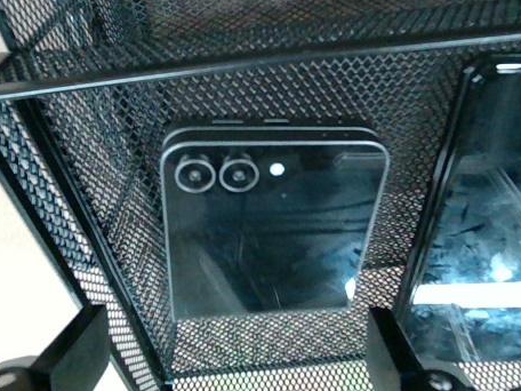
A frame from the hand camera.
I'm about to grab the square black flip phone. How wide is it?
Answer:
7.2 centimetres
